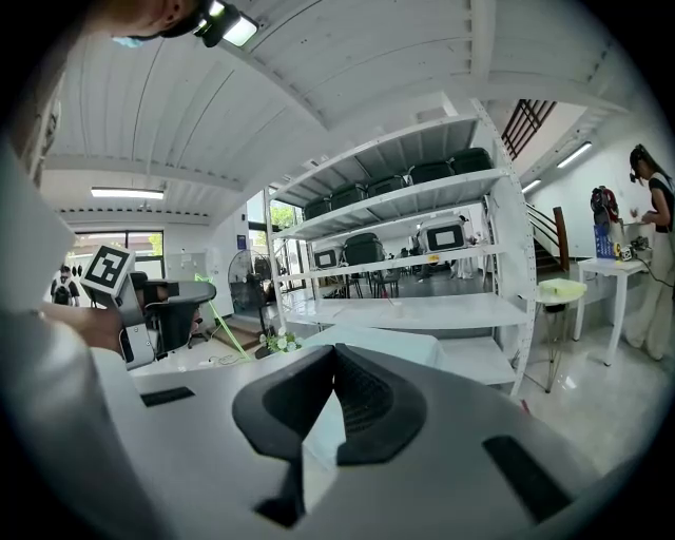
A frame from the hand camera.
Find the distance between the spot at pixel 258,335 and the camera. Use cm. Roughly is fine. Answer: I'd say 234 cm.
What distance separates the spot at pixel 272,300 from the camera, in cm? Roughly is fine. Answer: It's 471 cm away.
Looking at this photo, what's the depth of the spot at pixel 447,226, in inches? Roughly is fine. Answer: 37 in from the camera.
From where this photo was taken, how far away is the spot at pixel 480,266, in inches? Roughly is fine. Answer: Somewhere near 139 in.
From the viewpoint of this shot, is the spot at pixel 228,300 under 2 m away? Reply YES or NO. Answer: NO
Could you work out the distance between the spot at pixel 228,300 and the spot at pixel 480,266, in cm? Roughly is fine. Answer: About 690 cm apart.
